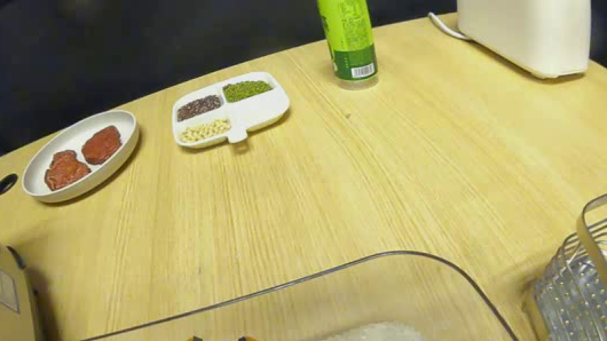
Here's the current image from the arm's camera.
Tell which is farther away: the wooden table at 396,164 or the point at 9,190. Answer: point at 9,190
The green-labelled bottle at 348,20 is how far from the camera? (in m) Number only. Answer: 0.40
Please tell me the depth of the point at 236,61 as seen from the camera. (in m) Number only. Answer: 0.67
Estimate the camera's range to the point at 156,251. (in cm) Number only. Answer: 31
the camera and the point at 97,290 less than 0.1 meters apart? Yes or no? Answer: No.
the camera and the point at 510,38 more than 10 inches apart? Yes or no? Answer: Yes.
